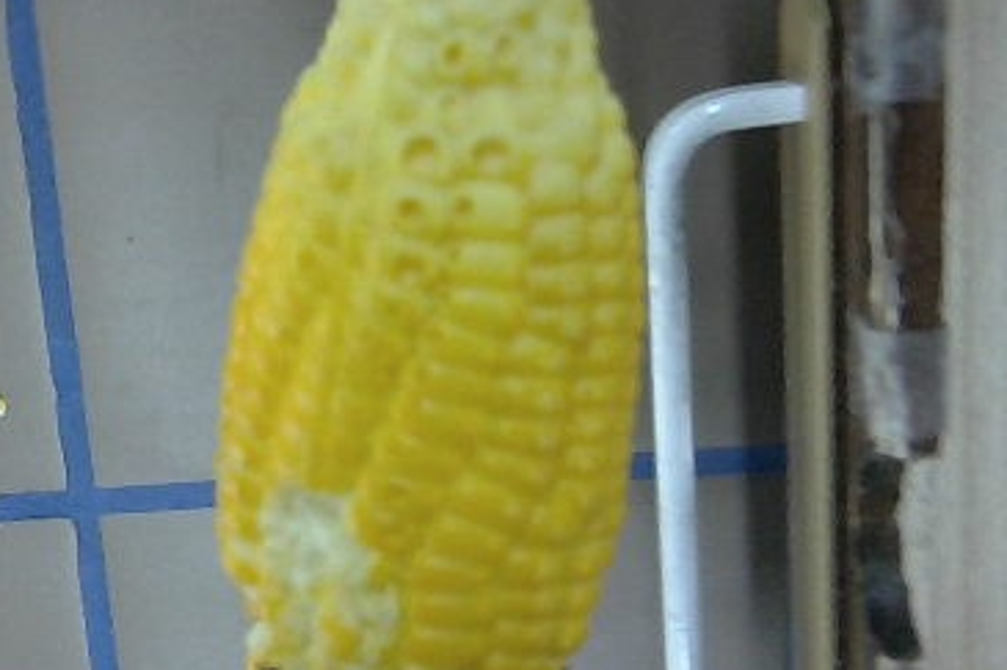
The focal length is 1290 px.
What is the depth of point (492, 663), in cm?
12.4
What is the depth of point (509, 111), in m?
0.111
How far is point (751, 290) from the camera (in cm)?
41.3
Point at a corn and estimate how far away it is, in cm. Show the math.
Location: (440, 312)
Endpoints: (233, 327), (636, 363)
Size in the image = sqrt((636 - 233)**2 + (363 - 327)**2) = 405 px
Actual size ~ 3.9 cm
Distance = focal length * actual size / size in the image = 1290 * 3.9 / 405 = 12.4 cm
